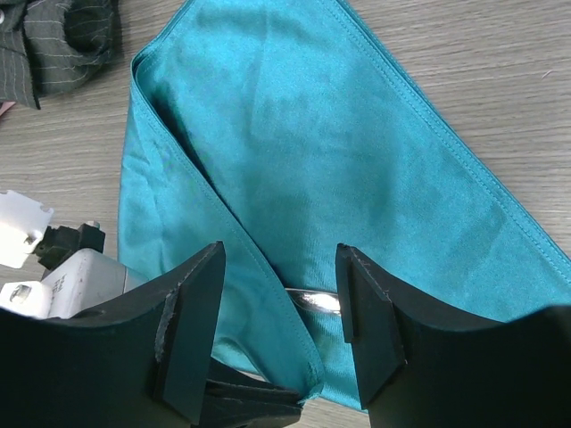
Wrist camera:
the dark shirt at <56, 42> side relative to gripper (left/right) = left
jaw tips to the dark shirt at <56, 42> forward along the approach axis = 17 cm
